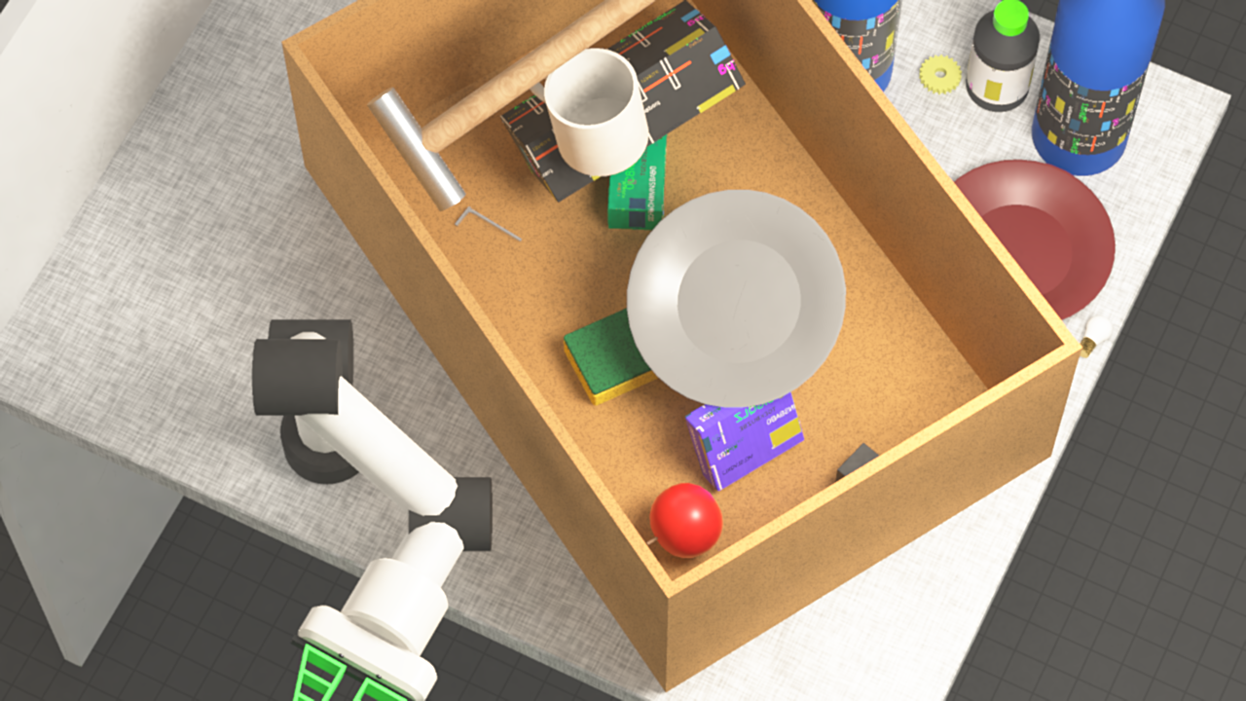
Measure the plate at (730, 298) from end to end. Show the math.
Actual size ≈ 18.7 cm
Endpoints: (628, 298), (845, 298)
Size in pixels = 845 - 628 = 217 px
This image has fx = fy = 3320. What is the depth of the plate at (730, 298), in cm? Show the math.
Depth = focal length × actual size / size in pixels = 3320 × 18.7 / 217 = 286.1 cm
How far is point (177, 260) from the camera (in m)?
2.97
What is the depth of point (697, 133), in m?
3.02
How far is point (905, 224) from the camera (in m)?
2.88
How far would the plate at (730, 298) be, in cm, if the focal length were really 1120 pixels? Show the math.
Depth = focal length × actual size / size in pixels = 1120 × 18.7 / 217 = 96.5 cm
